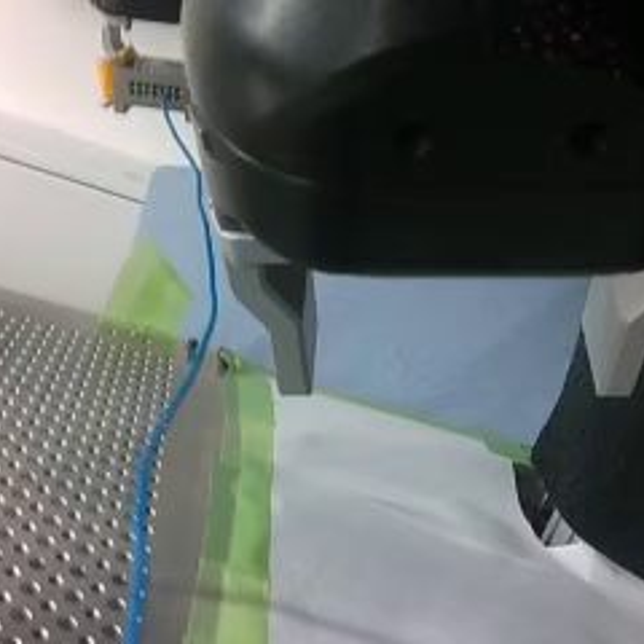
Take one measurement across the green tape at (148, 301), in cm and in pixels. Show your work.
Physical span ≈ 6.9 cm
Edge pixels: (118, 277), (190, 300)
Span in the image = √((190 - 118)² + (300 - 277)²) = 76 px
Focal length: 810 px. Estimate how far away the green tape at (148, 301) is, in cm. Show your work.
Depth = focal length × physical span / span in the image = 810 × 6.9 / 76 = 73.5 cm
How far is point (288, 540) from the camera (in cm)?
51.4
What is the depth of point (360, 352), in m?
1.009
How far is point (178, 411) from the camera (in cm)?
62.7
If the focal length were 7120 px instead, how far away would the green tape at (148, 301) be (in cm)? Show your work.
Depth = focal length × physical span / span in the image = 7120 × 6.9 / 76 = 646.4 cm
